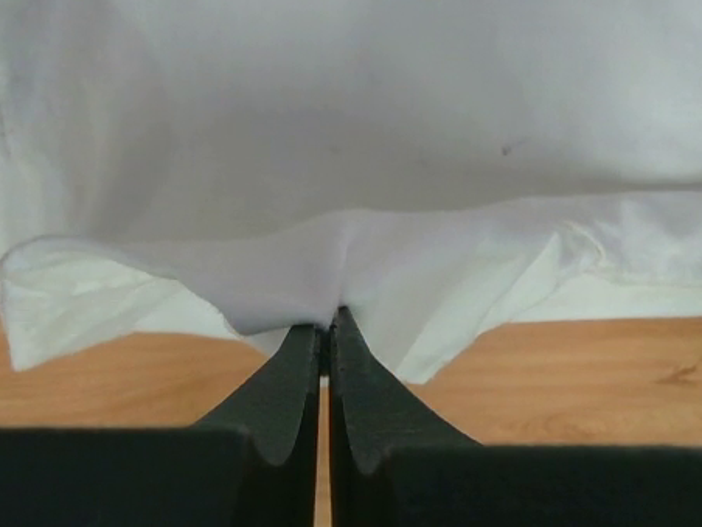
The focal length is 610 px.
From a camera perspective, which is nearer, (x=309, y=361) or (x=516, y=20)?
(x=309, y=361)

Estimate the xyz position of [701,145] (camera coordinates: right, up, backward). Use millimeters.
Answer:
(168, 57, -293)

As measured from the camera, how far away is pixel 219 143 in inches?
11.16

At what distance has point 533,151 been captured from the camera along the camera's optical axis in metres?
0.291

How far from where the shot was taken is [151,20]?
0.853 ft

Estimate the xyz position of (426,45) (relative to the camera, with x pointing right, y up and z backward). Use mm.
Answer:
(34, 98, -269)

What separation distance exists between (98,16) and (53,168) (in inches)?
2.99

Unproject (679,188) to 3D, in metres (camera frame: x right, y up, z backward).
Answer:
(0.162, 0.037, -0.301)

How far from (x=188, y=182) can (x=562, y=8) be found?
0.189 meters

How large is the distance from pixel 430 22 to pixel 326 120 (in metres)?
0.064

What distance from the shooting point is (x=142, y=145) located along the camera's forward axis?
11.11 inches

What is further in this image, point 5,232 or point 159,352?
point 159,352

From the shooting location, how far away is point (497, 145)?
0.289 meters

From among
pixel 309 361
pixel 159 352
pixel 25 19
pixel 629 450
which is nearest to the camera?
pixel 629 450

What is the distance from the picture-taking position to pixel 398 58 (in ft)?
0.889

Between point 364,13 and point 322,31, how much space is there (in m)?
0.020

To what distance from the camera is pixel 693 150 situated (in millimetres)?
294

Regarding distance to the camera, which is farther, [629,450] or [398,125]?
[398,125]

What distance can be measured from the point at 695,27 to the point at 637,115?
0.044 meters

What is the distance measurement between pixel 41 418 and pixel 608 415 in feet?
1.070

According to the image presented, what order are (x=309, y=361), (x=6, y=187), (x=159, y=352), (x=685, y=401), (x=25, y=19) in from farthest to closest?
(x=685, y=401), (x=159, y=352), (x=6, y=187), (x=25, y=19), (x=309, y=361)

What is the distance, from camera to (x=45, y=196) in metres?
0.290

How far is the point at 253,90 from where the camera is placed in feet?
0.900
